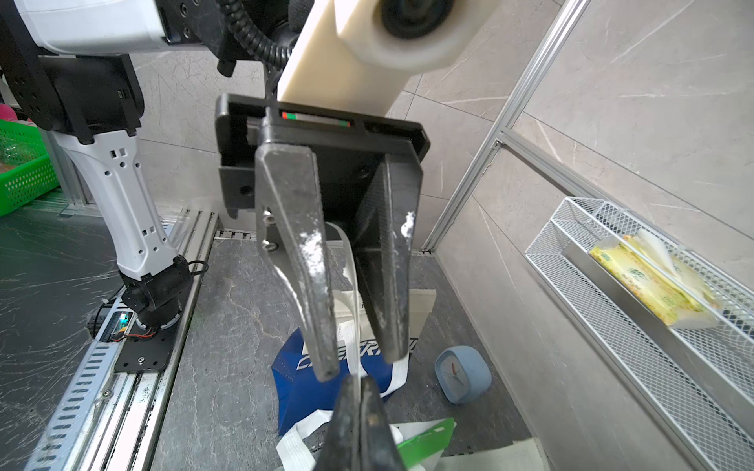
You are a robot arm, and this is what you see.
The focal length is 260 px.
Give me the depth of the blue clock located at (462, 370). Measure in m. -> 0.534 meters
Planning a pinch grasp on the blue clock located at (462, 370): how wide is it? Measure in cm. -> 10.6 centimeters
